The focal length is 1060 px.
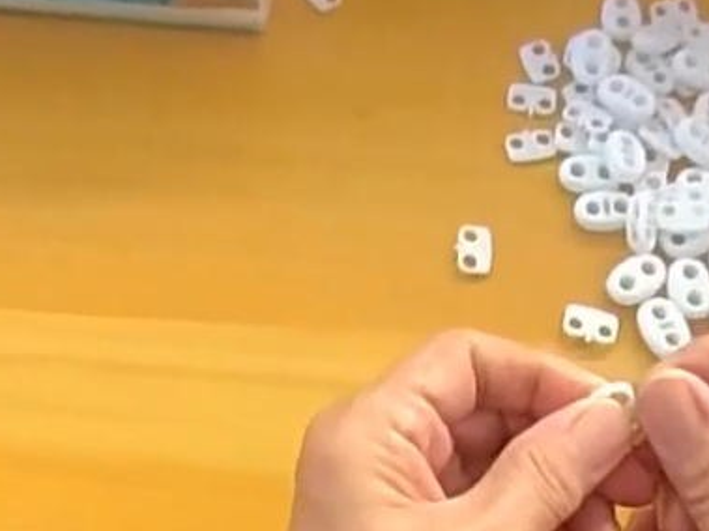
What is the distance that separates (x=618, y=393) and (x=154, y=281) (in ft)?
0.590

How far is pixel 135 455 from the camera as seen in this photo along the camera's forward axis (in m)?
0.370

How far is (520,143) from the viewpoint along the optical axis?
40.5 cm

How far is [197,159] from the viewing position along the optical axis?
40.8 centimetres

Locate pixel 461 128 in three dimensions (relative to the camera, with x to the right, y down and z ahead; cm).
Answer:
(4.1, -5.3, 40.9)

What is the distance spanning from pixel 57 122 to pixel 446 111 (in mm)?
151

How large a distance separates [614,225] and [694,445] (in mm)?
131

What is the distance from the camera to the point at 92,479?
1.199ft

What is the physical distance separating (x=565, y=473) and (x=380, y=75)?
20.0 centimetres

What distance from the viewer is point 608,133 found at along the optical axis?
40.0cm

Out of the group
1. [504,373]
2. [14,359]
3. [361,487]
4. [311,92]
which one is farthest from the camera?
[311,92]

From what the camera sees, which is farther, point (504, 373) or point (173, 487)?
point (173, 487)

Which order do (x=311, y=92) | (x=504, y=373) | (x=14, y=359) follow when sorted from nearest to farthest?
(x=504, y=373) → (x=14, y=359) → (x=311, y=92)

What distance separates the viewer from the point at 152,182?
404 millimetres

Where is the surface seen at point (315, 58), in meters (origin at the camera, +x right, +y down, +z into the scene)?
(-0.016, -0.082, 0.421)

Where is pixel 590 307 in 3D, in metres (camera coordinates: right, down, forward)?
(0.083, 0.015, 0.376)

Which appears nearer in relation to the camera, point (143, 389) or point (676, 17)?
point (143, 389)

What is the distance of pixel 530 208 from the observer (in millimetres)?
393

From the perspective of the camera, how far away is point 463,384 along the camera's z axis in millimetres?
281

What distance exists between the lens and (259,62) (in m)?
0.422

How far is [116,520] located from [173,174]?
13.1 centimetres

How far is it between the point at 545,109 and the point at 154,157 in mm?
152
